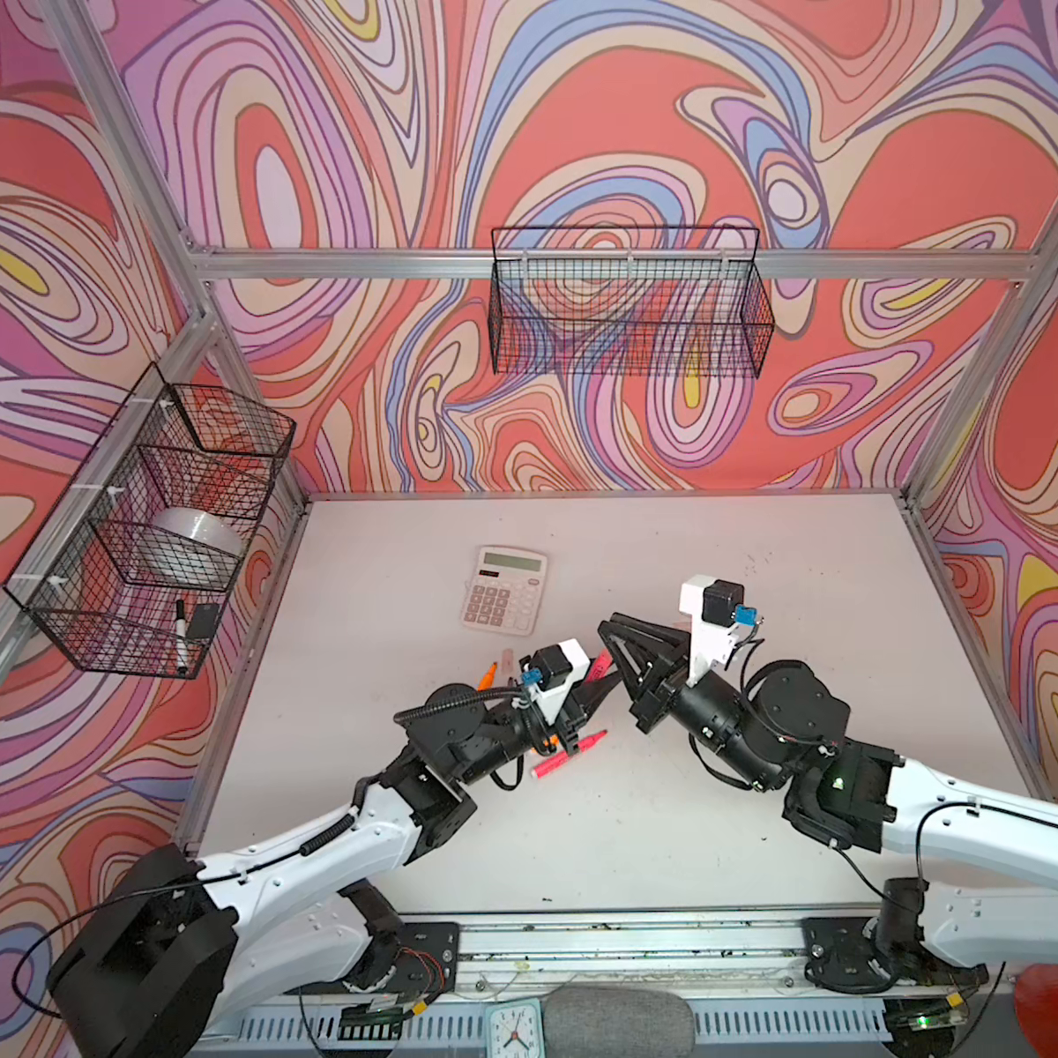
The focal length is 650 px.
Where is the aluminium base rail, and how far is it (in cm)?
(742, 976), 73.8 cm
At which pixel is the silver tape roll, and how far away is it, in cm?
(224, 532), 74.7 cm
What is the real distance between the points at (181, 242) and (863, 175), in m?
0.927
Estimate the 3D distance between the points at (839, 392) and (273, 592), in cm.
105.8
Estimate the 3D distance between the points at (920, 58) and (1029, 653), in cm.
81.1
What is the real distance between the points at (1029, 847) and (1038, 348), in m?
0.820
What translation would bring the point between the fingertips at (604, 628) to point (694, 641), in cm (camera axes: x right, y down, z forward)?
7.3, 0.2, -8.6
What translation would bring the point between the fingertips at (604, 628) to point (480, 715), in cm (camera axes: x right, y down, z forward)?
-11.3, 7.2, -5.9
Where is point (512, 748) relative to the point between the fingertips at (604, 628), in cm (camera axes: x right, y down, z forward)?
-9.1, 12.0, 0.5
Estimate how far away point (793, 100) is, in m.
0.811
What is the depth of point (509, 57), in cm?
77.1
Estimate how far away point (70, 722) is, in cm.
70.8
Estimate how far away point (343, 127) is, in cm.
81.5
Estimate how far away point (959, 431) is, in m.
1.155
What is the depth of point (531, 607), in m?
1.053
